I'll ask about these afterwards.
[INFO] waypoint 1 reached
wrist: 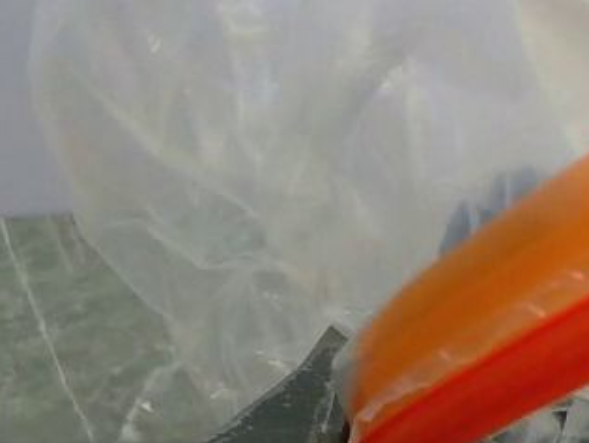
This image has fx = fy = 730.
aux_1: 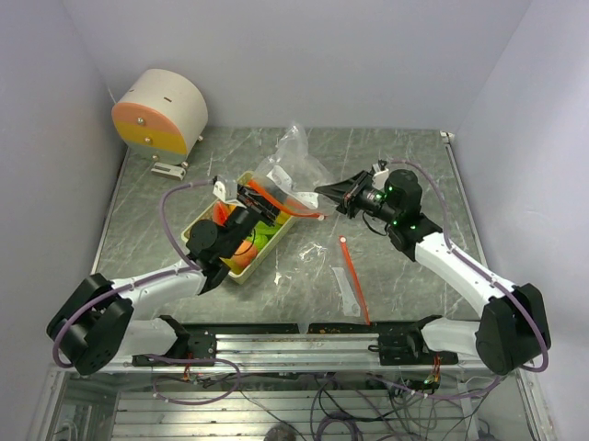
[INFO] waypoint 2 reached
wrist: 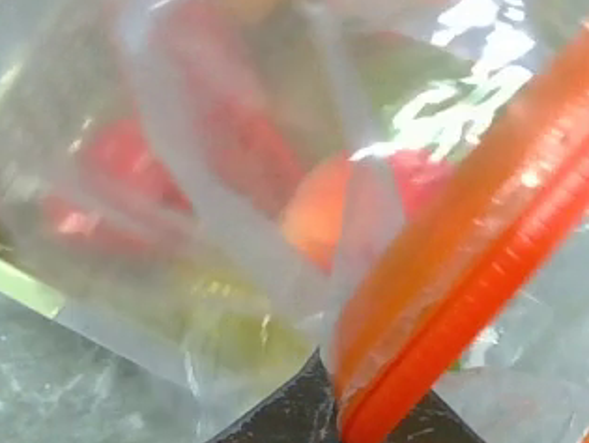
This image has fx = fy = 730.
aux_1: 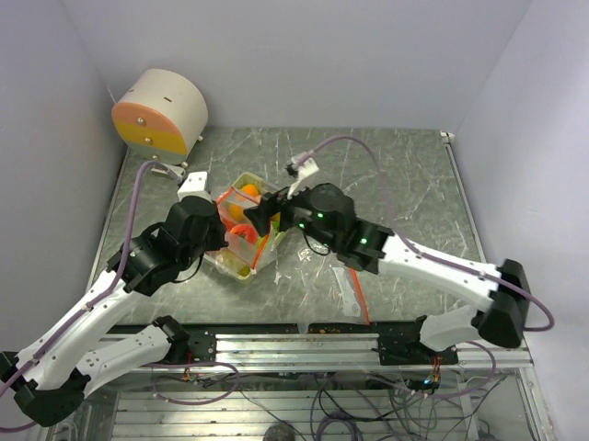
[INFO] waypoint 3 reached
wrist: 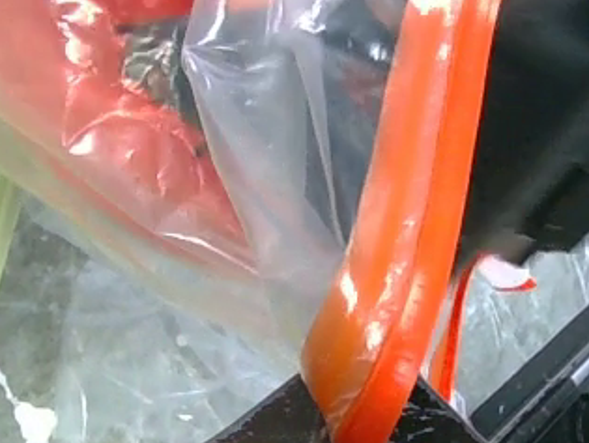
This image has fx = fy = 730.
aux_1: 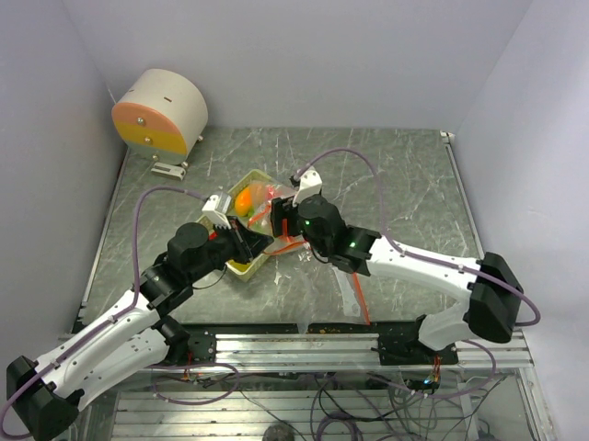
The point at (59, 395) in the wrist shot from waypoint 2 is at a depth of 14 inches.
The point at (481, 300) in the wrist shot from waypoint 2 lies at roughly 2 inches from the camera.
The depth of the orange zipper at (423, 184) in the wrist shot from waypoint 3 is 4 inches.
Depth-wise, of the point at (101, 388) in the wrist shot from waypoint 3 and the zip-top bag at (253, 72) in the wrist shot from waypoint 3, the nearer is the zip-top bag at (253, 72) in the wrist shot from waypoint 3.
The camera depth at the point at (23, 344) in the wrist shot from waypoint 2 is 14 inches.
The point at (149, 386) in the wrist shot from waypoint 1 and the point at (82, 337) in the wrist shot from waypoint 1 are 3 inches apart.
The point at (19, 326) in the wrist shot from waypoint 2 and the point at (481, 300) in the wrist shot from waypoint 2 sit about 14 inches from each other.
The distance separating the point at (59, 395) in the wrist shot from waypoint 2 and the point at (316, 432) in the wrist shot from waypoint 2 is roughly 12 inches.
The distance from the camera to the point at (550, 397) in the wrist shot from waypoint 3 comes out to 21 inches.
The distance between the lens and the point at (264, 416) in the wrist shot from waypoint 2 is 4 inches.
